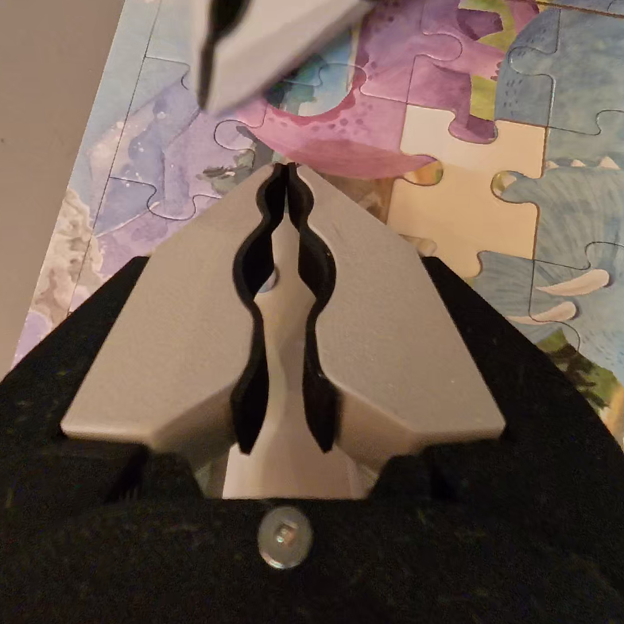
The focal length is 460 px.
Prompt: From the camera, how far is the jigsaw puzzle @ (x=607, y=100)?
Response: about 149 mm

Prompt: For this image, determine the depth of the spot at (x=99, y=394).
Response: about 72 mm

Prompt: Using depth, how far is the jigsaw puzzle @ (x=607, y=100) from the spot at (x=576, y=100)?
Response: about 10 mm

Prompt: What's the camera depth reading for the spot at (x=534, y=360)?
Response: about 80 mm

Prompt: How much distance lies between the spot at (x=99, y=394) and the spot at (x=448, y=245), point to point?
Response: about 113 mm

